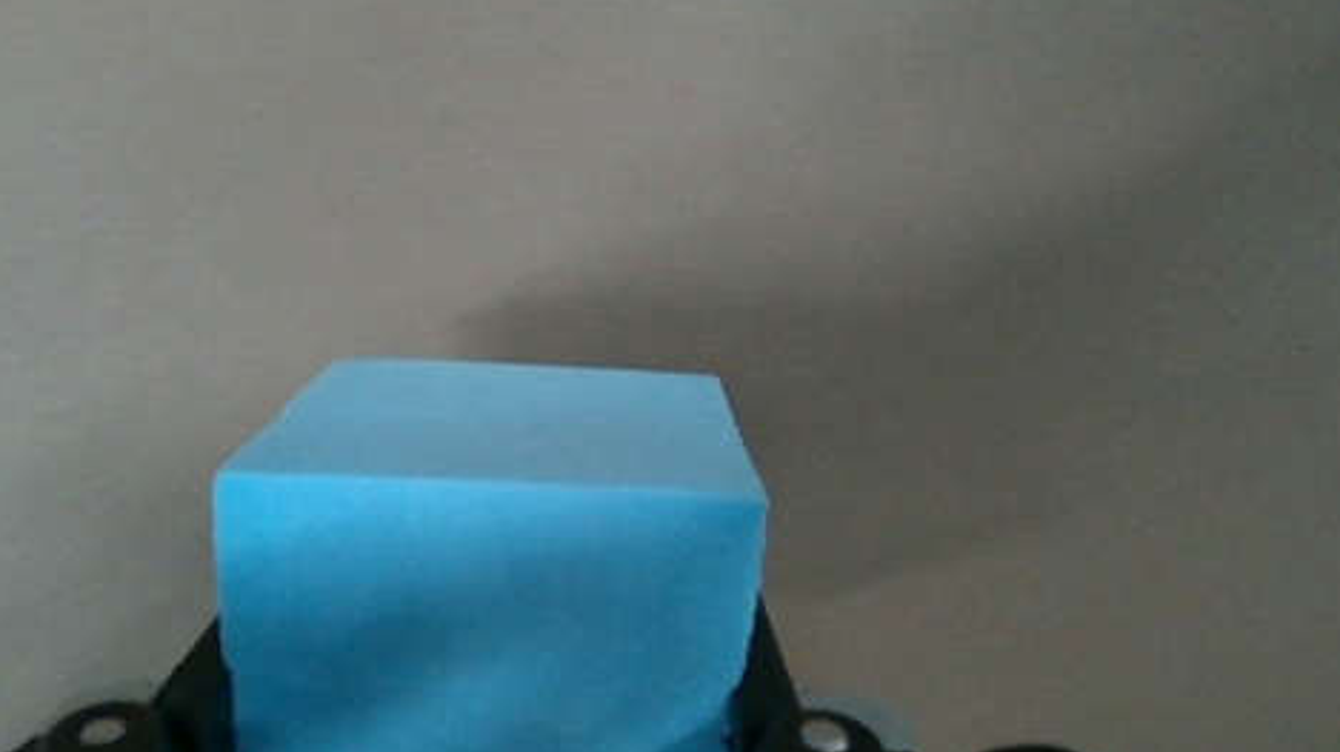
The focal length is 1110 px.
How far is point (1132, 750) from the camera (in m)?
0.213
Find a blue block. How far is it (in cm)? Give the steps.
Position in the image: (492, 567)
Edge pixels: (224, 643), (747, 643)
Apparent size = 747 − 224 = 523 px
Actual size ≈ 5.7 cm
Depth = focal length × actual size / apparent size = 1110 × 5.7 / 523 = 12.1 cm
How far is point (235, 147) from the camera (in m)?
0.203
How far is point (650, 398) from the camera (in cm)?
16.0
